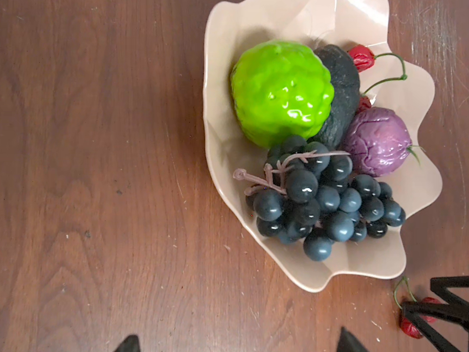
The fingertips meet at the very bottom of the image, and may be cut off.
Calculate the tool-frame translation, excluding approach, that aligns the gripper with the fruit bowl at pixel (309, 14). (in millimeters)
69 mm to the right and 96 mm up.
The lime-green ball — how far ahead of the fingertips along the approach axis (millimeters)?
About 153 mm, forward only.
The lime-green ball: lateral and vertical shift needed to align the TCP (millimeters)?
30 mm to the right and 56 mm up, then it's aligned.
